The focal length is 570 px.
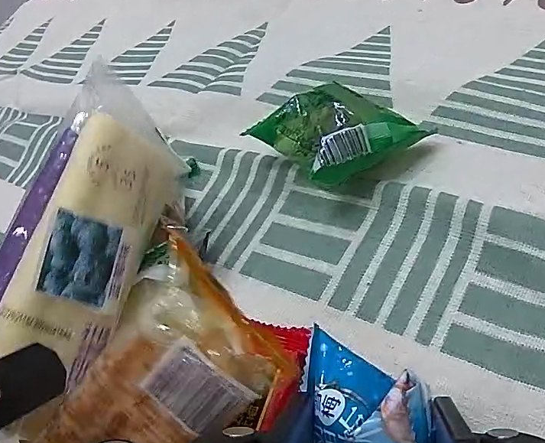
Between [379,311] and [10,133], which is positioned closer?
[379,311]

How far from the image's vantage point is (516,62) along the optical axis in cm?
22.0

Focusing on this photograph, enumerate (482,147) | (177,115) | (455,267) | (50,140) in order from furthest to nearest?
1. (50,140)
2. (177,115)
3. (482,147)
4. (455,267)

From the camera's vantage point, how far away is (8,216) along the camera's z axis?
30.5 centimetres

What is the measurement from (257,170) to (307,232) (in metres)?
0.044

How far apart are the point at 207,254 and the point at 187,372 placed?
0.281ft

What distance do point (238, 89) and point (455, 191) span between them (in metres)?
0.128

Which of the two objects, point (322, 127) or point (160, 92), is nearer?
point (322, 127)

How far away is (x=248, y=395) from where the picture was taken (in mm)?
140

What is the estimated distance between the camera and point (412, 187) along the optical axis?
197mm

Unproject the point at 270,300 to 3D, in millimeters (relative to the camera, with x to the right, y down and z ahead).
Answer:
(-1, 27, 196)

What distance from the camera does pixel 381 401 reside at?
123mm

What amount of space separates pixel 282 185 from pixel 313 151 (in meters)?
0.034

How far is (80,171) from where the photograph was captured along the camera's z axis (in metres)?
0.168

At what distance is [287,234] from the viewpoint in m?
0.212

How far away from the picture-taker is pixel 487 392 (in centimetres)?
14.7

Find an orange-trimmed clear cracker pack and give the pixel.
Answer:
(182, 370)

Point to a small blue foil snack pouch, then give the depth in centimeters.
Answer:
(373, 416), 11.9 centimeters

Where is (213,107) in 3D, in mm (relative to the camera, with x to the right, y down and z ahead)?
(-29, -55, 273)

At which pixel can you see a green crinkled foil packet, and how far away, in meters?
(346, 133), 0.194 meters
